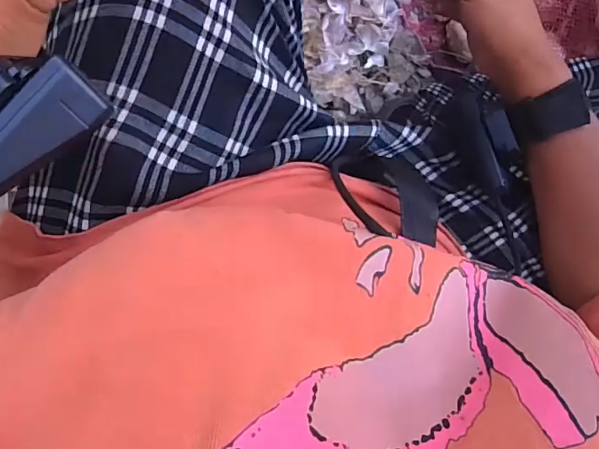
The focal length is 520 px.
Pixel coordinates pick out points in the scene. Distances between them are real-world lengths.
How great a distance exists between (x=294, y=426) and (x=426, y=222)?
176 mm

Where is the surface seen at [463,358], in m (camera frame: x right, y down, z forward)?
(0.069, 0.052, 0.199)

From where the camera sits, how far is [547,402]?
17.5cm

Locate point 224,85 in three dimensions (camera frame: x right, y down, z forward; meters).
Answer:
(-0.038, -0.075, 0.273)

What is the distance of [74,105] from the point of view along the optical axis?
179mm

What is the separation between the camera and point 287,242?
7.65 inches

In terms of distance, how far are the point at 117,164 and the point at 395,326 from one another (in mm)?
161

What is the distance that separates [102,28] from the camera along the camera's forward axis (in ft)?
0.79

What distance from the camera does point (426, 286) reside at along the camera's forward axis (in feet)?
0.69

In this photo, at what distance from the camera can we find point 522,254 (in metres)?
0.35

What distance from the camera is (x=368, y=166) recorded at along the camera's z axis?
343 millimetres

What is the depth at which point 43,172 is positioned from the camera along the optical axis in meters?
0.27

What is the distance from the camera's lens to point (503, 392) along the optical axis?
183 millimetres

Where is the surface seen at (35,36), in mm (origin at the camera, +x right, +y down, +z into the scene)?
(-110, -84, 194)
